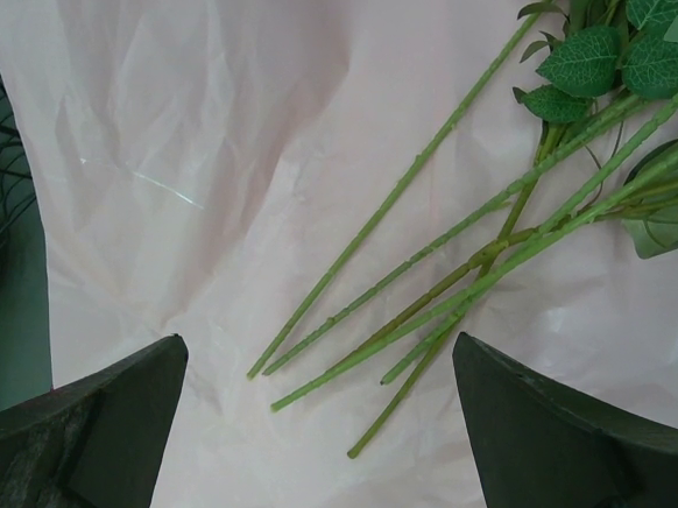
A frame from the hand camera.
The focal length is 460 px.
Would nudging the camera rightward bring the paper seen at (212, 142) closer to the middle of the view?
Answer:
No.
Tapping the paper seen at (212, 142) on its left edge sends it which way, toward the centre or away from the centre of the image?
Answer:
Toward the centre.
